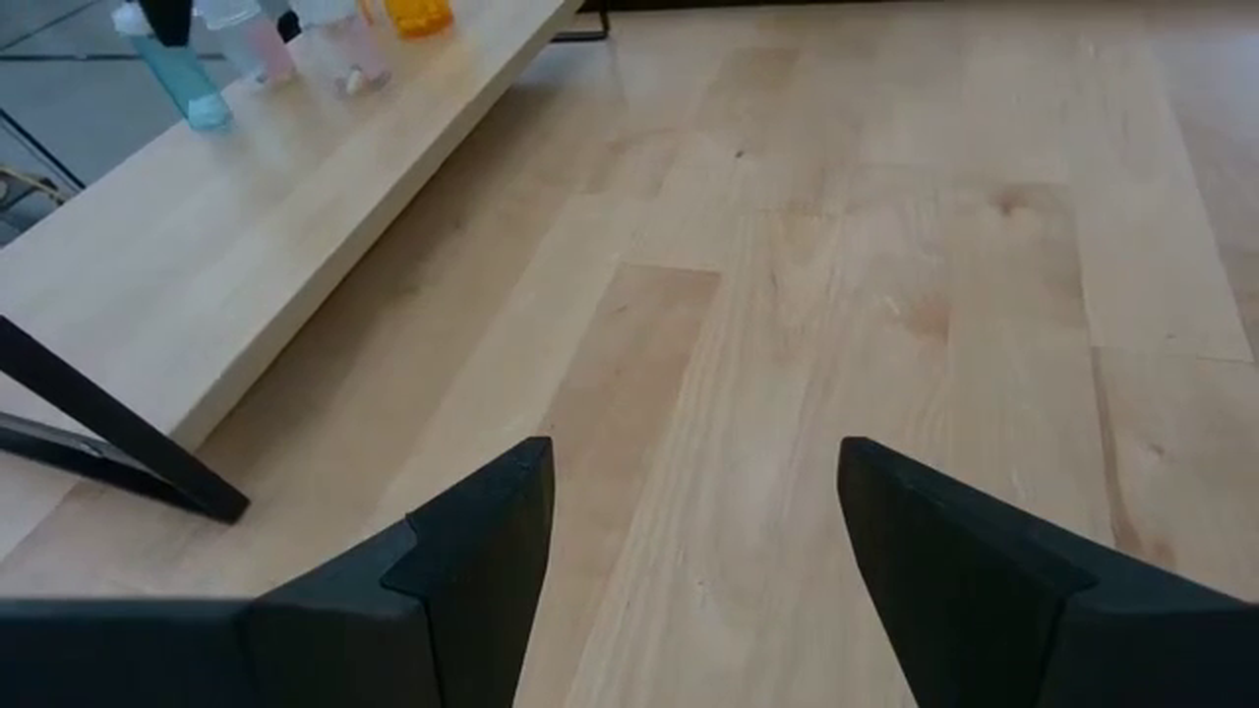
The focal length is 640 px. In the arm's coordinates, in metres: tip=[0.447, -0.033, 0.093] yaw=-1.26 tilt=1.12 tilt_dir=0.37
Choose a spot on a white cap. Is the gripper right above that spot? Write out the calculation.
White cap: pixel (138, 30)
Going straight down, the gripper lands at: (715, 666)
Error right in the image ≈ -0.250 m
Error up in the image ≈ 0.263 m
Image right, in the arm's axes = (cos(yaw), sin(yaw)) = (cos(-1.26), sin(-1.26)) = (0.306, -0.952)
Image up, in the arm's axes = (-sin(yaw), cos(yaw)) = (0.952, 0.306)
Move = error right * image right + error up * image up = -0.250 * (0.306, -0.952) + 0.263 * (0.952, 0.306) = (0.174, 0.318) m
Goal = tip + move = (0.447, -0.033) + (0.174, 0.318) = (0.621, 0.285) m
Distance to move = sqrt(0.174^2 + 0.318^2) = 0.362 m
Lined up (within 0.02 m)? 0.362 >= 0.02, so no
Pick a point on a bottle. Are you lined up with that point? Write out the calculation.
Bottle: pixel (172, 61)
Going straight down, the gripper lands at: (715, 666)
Error right in the image ≈ -0.248 m
Error up in the image ≈ 0.269 m
Image right, in the arm's axes = (cos(yaw), sin(yaw)) = (cos(-1.26), sin(-1.26)) = (0.306, -0.952)
Image up, in the arm's axes = (-sin(yaw), cos(yaw)) = (0.952, 0.306)
Move = error right * image right + error up * image up = -0.248 * (0.306, -0.952) + 0.269 * (0.952, 0.306) = (0.180, 0.318) m
Goal = tip + move = (0.447, -0.033) + (0.180, 0.318) = (0.627, 0.285) m
Distance to move = sqrt(0.180^2 + 0.318^2) = 0.365 m
Lined up (within 0.02 m)? 0.365 >= 0.02, so no
